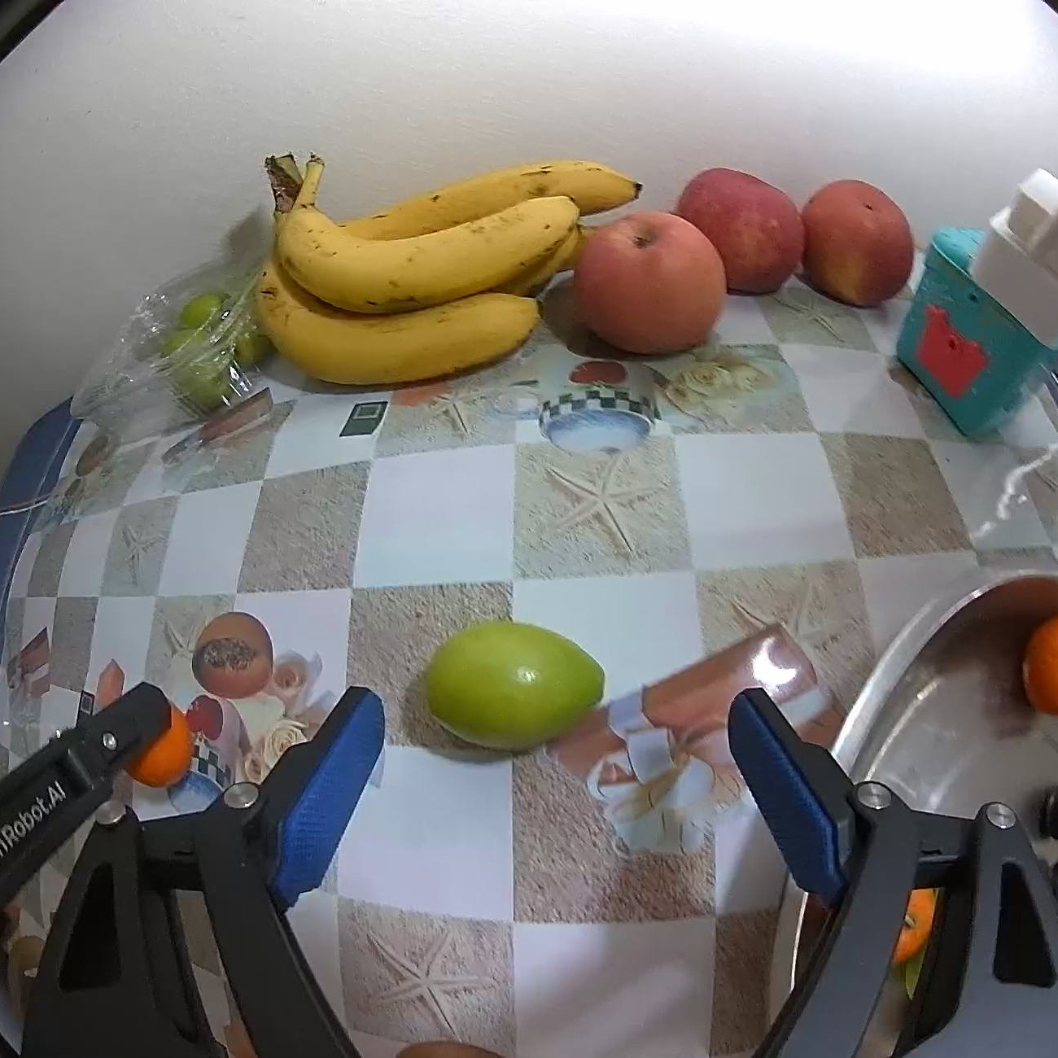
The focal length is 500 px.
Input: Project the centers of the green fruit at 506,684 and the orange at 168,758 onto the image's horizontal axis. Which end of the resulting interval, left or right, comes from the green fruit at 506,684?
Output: right
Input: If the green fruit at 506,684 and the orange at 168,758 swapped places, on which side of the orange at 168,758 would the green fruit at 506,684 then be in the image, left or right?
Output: left
